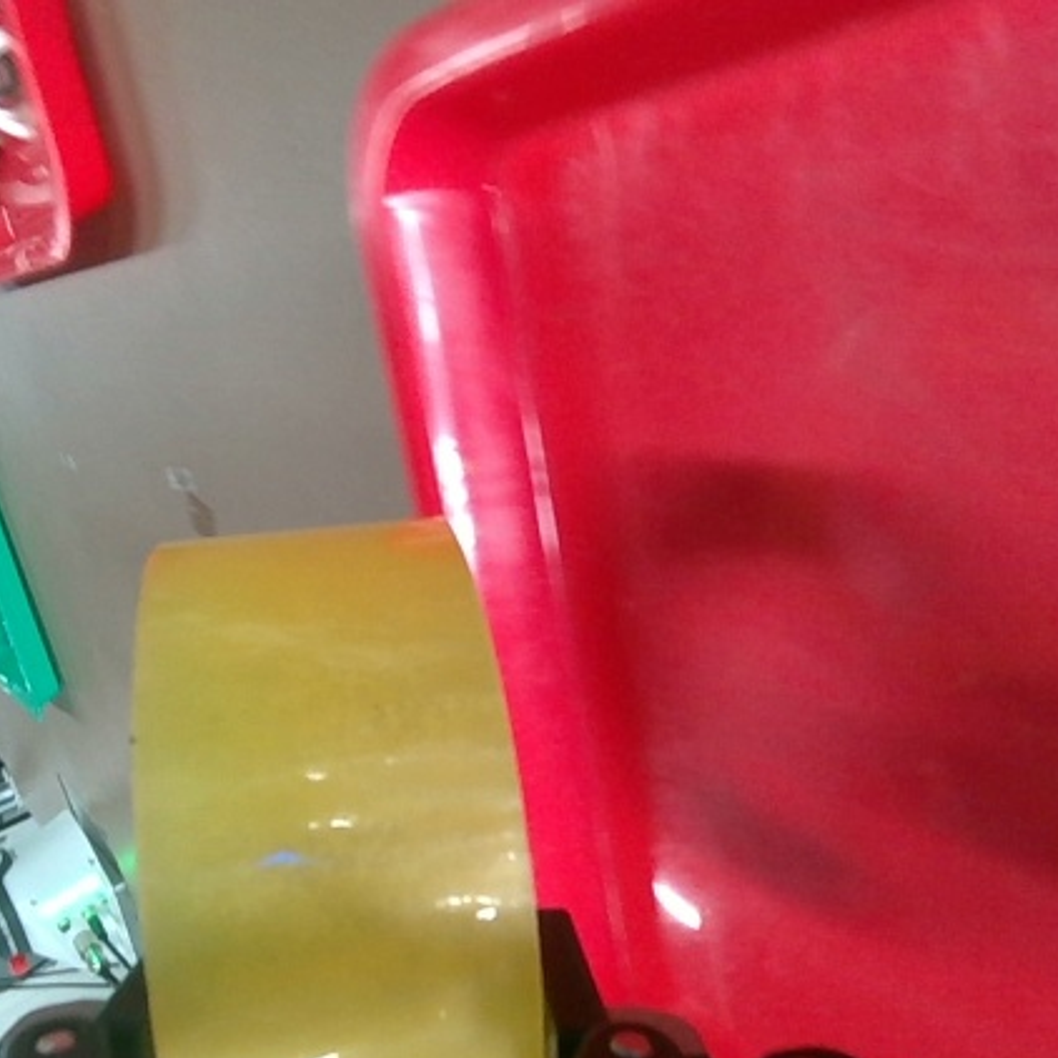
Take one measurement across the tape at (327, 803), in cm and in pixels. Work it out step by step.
Real size: about 5.0 cm
Edges: (137, 886), (524, 834)
Size in pixels = sqrt((524 - 137)^2 + (886 - 834)^2) = 390 px
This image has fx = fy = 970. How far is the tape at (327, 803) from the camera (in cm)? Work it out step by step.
Distance = focal length * real size / size in pixels = 970 * 5.0 / 390 = 12.4 cm
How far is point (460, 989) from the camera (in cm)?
12.3
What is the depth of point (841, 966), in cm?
24.4
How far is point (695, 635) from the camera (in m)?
0.245
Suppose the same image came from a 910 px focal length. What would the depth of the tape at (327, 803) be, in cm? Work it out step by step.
Distance = focal length * real size / size in pixels = 910 * 5.0 / 390 = 11.7 cm
